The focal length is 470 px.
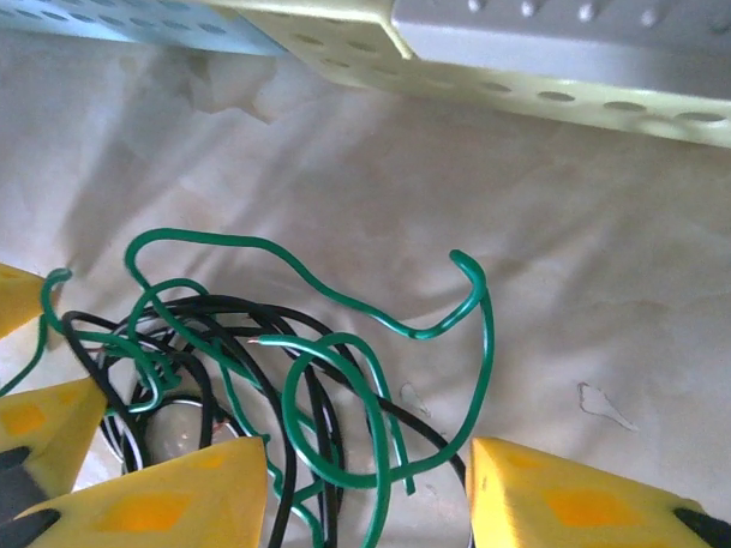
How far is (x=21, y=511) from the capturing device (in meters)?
0.135

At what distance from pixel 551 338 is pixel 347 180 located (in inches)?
3.11

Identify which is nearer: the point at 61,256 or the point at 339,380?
the point at 339,380

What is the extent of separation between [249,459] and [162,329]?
0.104 meters

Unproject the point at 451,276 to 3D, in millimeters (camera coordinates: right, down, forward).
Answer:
(26, 1, 142)

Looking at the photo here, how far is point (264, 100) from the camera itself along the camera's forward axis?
0.546ft

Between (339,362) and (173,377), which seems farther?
(173,377)

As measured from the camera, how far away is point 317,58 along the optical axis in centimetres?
13.0

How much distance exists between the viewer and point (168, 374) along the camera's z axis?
0.163m

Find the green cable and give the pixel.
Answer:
(348, 301)

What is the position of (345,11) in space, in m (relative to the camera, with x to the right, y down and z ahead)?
(-0.003, -0.036, 0.064)

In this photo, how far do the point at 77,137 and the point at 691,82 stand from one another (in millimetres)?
221

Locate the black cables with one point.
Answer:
[280, 320]

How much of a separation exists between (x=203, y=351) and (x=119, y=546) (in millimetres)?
103

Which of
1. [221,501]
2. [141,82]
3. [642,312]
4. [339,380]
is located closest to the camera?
[221,501]

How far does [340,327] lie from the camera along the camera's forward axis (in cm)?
15.5

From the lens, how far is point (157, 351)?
0.162m

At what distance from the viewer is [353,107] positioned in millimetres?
154

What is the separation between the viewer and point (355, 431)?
0.152 meters
